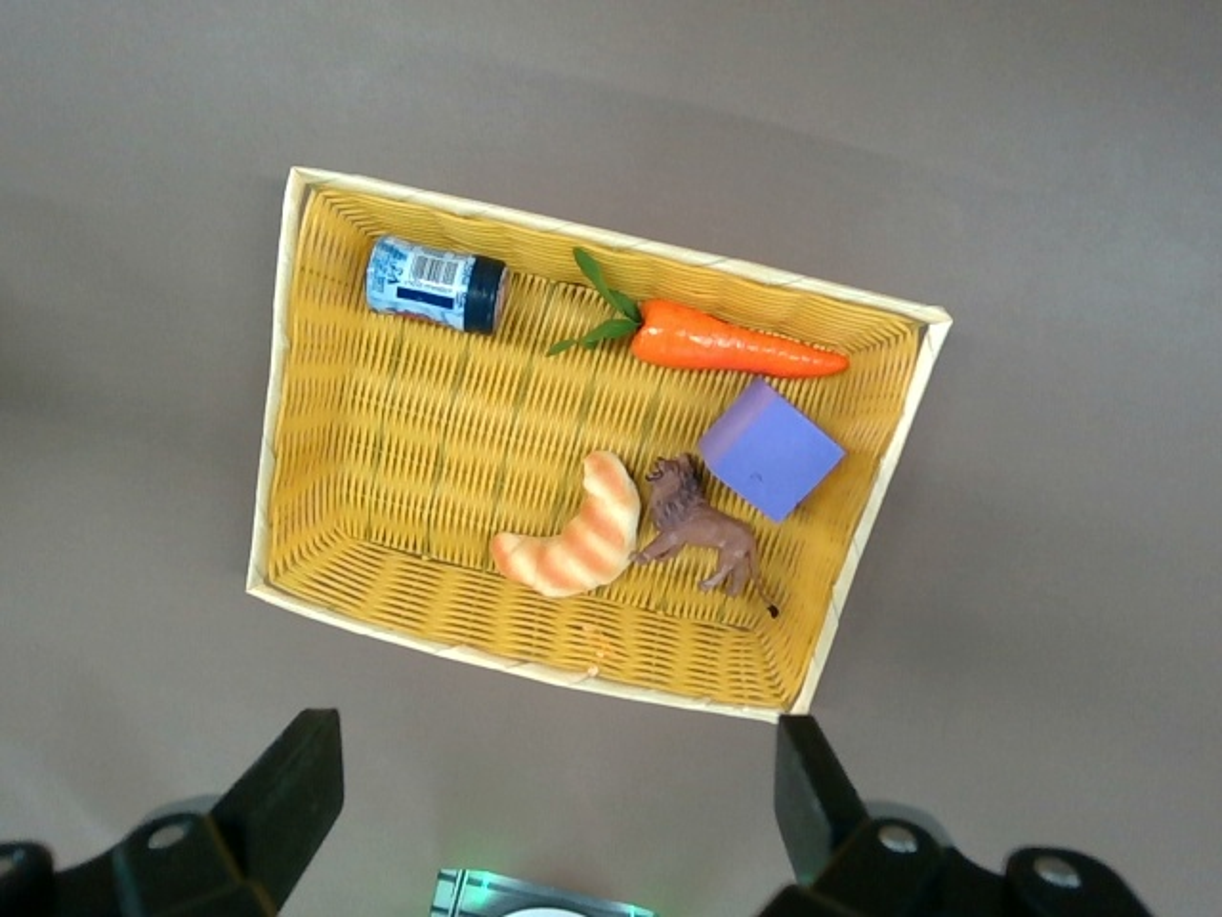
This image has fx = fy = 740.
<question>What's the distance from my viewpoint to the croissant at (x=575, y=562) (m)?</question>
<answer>0.502 metres</answer>
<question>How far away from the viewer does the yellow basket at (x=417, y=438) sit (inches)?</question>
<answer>20.4 inches</answer>
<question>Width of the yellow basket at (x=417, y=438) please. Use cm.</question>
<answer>38.0 centimetres</answer>
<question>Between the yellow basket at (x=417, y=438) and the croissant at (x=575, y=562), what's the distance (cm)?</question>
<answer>14.2 centimetres</answer>
